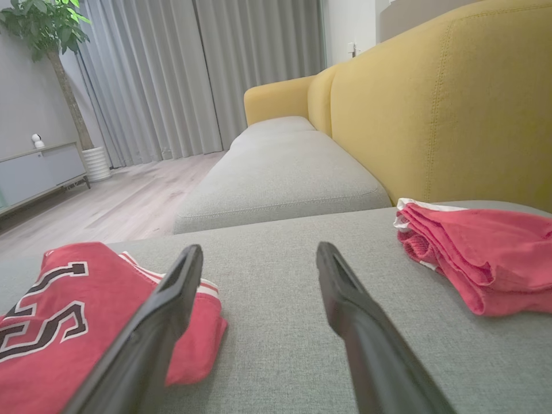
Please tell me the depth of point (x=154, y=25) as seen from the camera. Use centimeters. Around 344.1 cm.
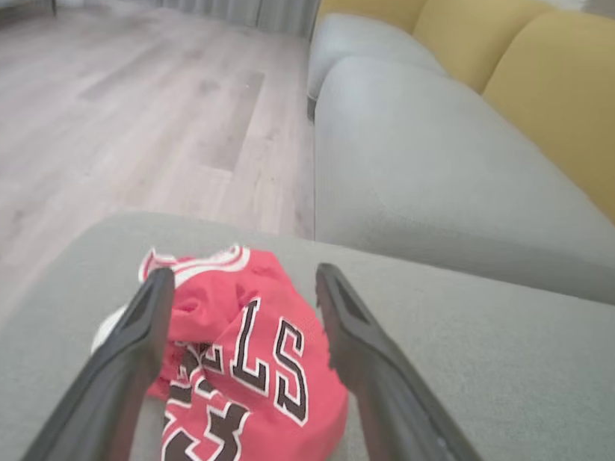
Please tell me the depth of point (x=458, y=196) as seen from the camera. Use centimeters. Around 72.1 cm.
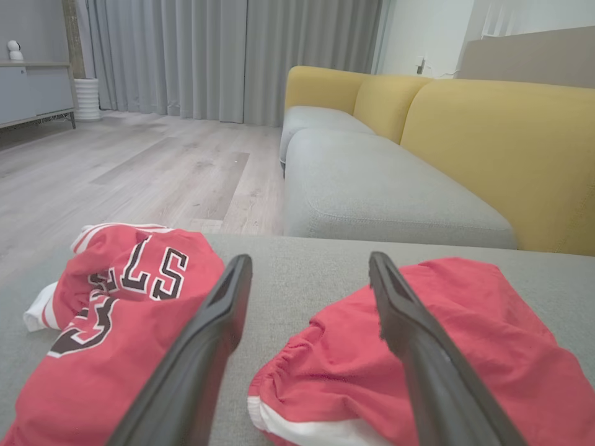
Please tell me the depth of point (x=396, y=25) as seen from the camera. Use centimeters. Around 280.9 cm.
